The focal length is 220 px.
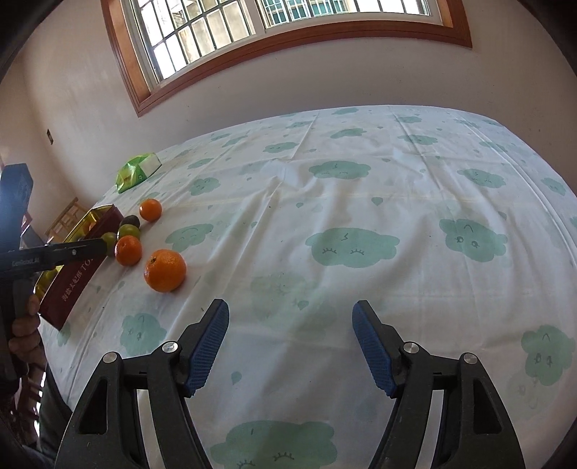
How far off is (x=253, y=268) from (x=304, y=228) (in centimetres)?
5.6

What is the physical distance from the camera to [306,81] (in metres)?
0.624

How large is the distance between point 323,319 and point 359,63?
785 mm

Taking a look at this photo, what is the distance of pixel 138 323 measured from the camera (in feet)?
0.527

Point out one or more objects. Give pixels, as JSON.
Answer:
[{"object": "wood-framed window", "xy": [288, 36]}]

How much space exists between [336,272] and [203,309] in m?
0.104

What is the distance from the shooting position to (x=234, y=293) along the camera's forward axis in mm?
162

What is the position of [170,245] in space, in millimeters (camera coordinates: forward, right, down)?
(231, -138, 1)

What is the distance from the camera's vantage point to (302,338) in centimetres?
12.4

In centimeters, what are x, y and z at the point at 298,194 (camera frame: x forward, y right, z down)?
(23.4, 0.9, -5.3)

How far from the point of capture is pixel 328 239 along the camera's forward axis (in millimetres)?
177

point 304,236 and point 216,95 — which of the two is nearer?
point 304,236

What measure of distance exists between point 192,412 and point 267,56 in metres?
0.915

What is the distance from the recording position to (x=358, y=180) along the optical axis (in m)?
0.227

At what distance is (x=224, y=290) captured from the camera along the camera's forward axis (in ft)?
0.542

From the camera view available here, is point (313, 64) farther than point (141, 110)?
No

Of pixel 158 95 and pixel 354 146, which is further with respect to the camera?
pixel 158 95

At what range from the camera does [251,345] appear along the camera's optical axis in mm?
129
